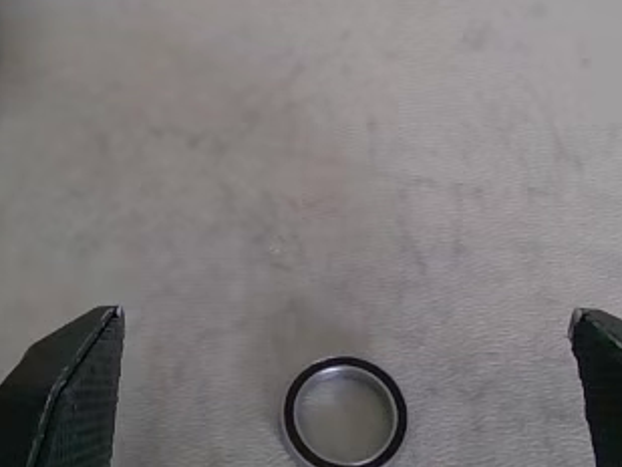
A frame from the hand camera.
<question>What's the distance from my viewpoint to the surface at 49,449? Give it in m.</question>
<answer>About 0.073 m from the camera.</answer>
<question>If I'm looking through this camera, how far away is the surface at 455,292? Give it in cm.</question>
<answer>14.8 cm from the camera.</answer>
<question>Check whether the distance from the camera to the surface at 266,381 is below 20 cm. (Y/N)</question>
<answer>Y</answer>
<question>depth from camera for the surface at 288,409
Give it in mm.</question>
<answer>132 mm.</answer>
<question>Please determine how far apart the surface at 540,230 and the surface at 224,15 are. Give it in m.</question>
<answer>Close to 0.083 m.</answer>
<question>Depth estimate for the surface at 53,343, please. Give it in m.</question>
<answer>It's 0.090 m away.</answer>
